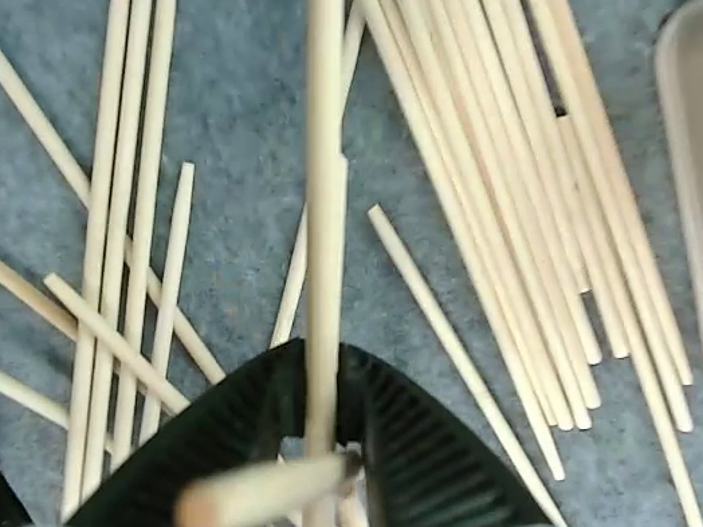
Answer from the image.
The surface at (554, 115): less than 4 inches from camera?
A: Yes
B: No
B: No
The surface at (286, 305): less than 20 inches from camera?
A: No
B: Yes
B: Yes
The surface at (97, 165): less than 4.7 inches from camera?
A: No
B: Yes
A: No
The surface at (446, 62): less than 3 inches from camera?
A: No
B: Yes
A: No
